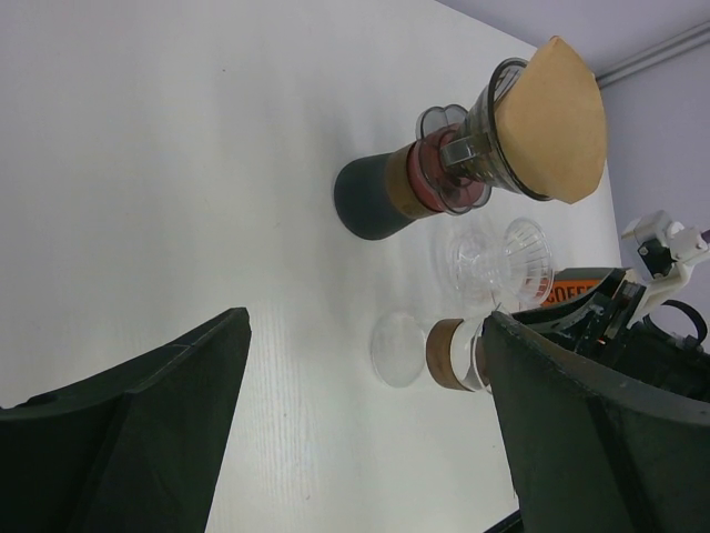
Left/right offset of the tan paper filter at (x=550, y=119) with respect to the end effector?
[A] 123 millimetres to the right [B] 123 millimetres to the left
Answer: A
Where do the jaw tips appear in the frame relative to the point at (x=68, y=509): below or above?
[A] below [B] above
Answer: B
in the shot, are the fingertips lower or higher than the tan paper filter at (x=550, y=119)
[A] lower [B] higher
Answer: A
